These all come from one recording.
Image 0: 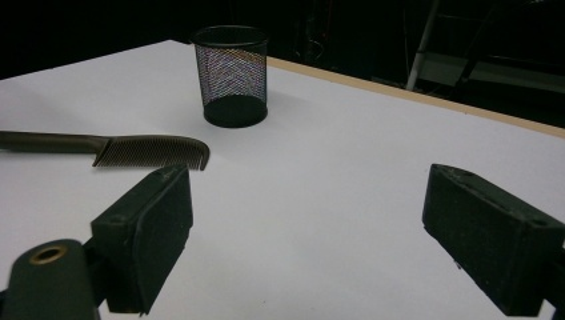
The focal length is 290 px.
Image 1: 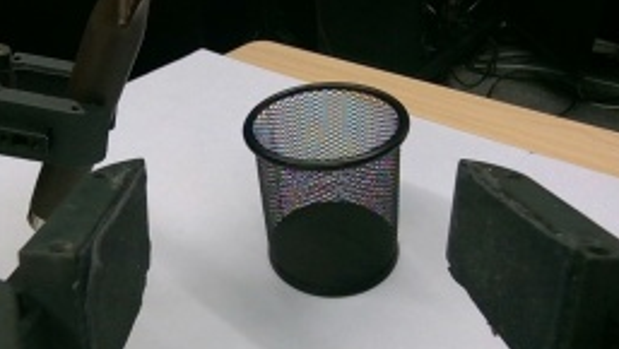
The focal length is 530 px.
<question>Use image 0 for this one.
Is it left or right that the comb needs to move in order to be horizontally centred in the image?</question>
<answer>Right</answer>
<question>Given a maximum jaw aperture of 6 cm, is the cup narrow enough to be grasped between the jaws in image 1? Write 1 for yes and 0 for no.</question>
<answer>0</answer>
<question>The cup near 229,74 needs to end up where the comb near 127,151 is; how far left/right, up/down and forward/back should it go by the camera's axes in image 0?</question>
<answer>10.1 cm to the left, 8.3 cm down, 1.7 cm back</answer>
